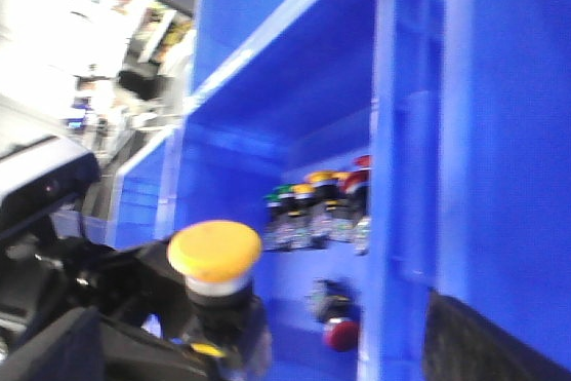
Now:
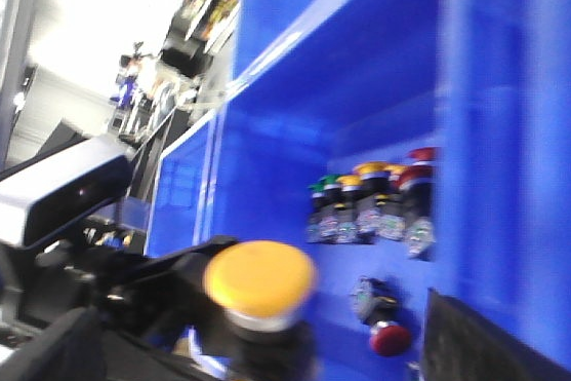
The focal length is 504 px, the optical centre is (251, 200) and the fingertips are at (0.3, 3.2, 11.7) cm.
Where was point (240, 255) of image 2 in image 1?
[196, 231]
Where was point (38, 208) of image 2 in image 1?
[10, 200]
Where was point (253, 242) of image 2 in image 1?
[208, 222]
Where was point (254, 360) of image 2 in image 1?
[209, 326]
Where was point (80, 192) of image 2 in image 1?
[48, 189]
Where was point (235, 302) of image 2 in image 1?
[192, 269]
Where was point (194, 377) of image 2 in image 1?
[154, 344]
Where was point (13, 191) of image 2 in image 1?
out of view
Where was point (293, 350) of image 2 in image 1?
[243, 313]
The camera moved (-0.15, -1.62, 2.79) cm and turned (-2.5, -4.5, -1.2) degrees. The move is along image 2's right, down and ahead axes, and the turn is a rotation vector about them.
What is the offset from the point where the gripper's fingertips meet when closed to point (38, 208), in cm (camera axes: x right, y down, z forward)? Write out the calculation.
In image 1: (10, 200)
Lens distortion: small
With the camera's turn undone = (10, 200) rotated by (2.5, 4.5, 1.2) degrees = (57, 174)
Disparity in y = 174 - 208 = -34 px
Pixels from centre = 174 - 200 = -26 px
Depth = (focal length * move down - pixels from centre * move ahead) / disparity = (504 * (-1.62) - (-26) * 2.79) / (-34) = (-816.48 - (-72.54)) / (-34) = -743.94 / (-34) = 21.9 cm
Right of the camera = (x - centre x) * depth / focal length = (38 - 251) * 21.9 / 504 = -9.3 cm
Down from the camera = (y - centre y) * depth / focal length = (208 - 200) * 21.9 / 504 = 0.3 cm
From the fingertips = (right, down, depth) - fingertips = (-9.3, 0.3, 21.9) - (0.3, 3.2, 11.7) = (-9.6, -2.9, 10.2) cm
Would closing now pinch that exact spot? no
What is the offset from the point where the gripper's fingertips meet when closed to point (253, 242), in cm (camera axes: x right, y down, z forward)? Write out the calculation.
In image 1: (208, 222)
Lens distortion: small
With the camera's turn undone = (208, 222) rotated by (2.5, 4.5, 1.2) degrees = (247, 199)
Disparity in y = 199 - 242 = -43 px
Pixels from centre = 199 - 200 = -1 px
Depth = (focal length * move down - pixels from centre * move ahead) / disparity = (504 * (-1.62) - (-1) * 2.79) / (-43) = (-816.48 - (-2.79)) / (-43) = -813.69 / (-43) = 18.9 cm
Right of the camera = (x - centre x) * depth / focal length = (253 - 251) * 18.9 / 504 = 0.1 cm
Down from the camera = (y - centre y) * depth / focal length = (242 - 200) * 18.9 / 504 = 1.6 cm
From the fingertips = (right, down, depth) - fingertips = (0.1, 1.6, 18.9) - (0.3, 3.2, 11.7) = (-0.2, -1.6, 7.2) cm
Would closing now pinch that exact spot? no
